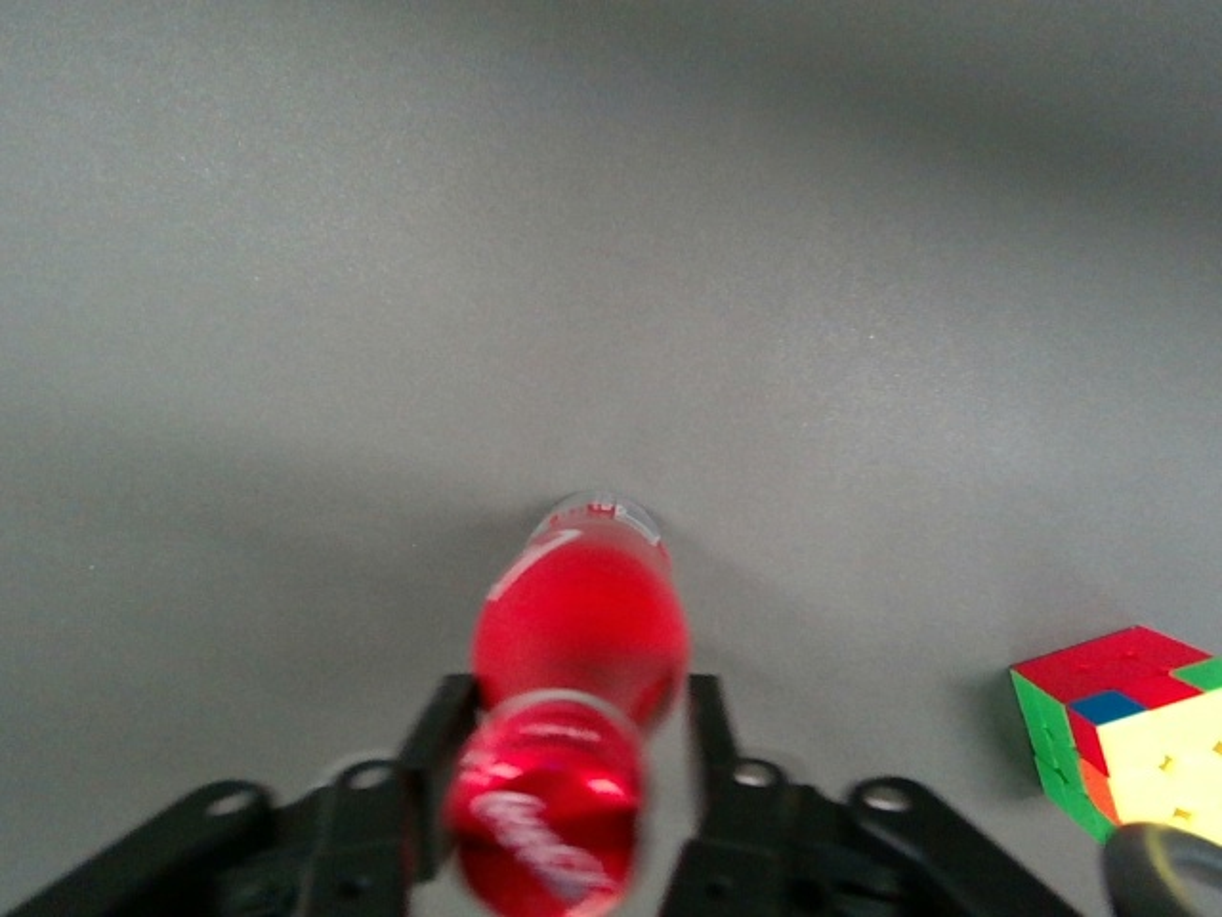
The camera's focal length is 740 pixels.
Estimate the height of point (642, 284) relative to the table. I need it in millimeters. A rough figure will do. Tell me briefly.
It's 0 millimeters up.
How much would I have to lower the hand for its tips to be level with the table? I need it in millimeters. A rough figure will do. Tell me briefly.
I'd estimate 134 millimeters.
